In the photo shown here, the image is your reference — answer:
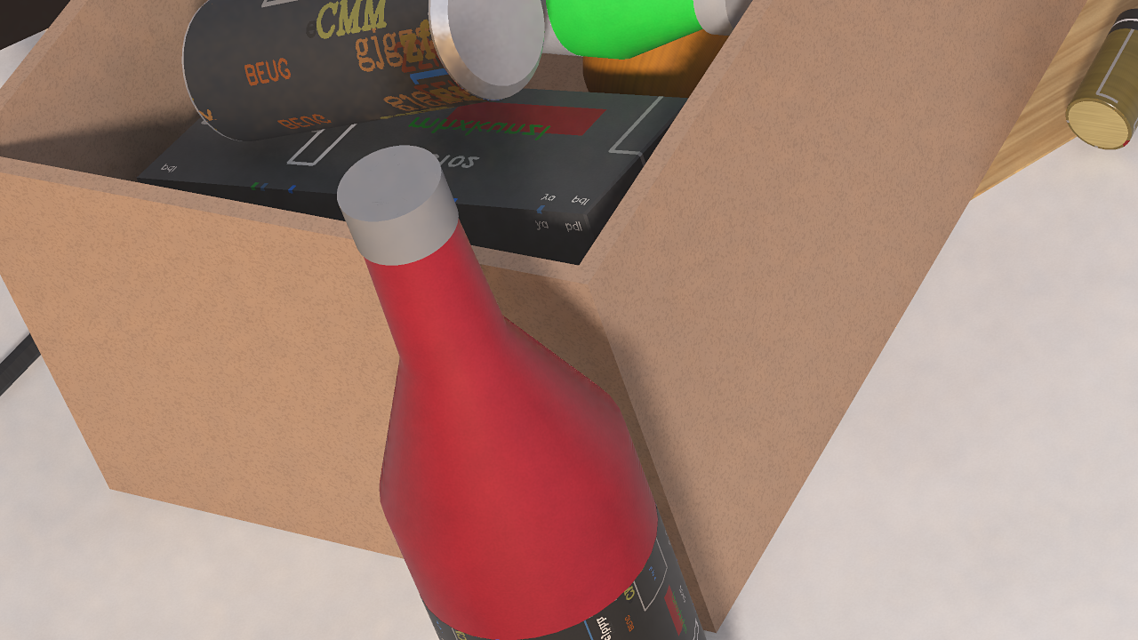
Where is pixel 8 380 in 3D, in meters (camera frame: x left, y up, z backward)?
(0.216, -0.023, -1.535)

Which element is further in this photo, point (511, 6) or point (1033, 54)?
point (1033, 54)

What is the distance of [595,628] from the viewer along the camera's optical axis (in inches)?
46.18

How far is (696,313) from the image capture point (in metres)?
1.303

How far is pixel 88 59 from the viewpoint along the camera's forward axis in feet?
4.652

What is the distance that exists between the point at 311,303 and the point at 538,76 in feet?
0.929

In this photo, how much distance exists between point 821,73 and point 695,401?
124mm

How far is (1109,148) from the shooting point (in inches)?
57.81

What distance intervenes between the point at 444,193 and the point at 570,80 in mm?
487

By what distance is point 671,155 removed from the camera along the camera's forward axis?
1271 mm

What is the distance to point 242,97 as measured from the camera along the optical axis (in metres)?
1.376

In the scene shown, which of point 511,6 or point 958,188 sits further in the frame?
point 958,188

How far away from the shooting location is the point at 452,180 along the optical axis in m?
1.351

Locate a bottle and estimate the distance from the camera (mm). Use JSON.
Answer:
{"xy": [500, 444], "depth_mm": 1134}

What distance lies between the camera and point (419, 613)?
55.05 inches

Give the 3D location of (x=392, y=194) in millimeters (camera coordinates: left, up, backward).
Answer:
(48, 34, -1091)

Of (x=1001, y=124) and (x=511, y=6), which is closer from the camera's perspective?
(x=511, y=6)

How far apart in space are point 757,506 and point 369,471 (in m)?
0.136
